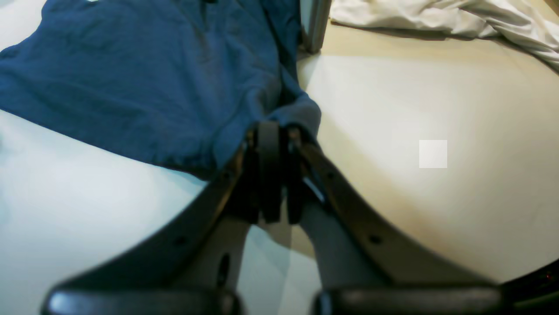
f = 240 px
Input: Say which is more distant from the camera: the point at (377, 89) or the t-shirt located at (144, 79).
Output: point at (377, 89)
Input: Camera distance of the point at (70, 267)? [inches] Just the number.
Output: 8.6
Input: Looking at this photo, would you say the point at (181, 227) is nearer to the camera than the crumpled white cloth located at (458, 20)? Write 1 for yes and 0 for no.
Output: 1
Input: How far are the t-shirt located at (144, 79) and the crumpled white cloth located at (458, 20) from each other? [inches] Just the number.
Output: 21.5
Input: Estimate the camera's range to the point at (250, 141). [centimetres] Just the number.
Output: 10.3
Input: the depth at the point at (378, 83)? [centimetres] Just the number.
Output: 37.5
